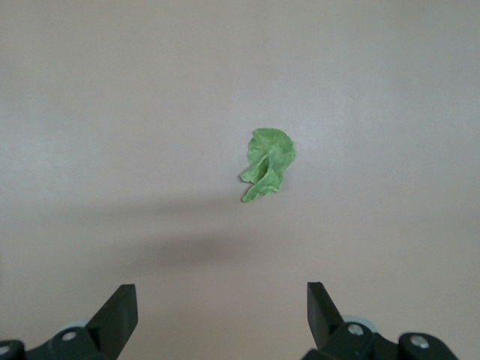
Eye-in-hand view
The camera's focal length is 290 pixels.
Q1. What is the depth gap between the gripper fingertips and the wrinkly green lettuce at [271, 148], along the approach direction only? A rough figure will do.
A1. 34 centimeters.

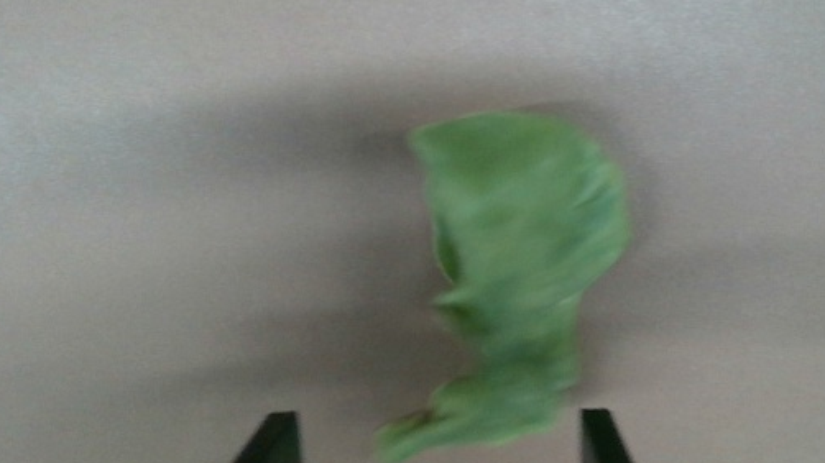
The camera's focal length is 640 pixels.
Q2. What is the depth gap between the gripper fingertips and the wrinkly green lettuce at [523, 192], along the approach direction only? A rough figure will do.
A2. 3 centimeters.

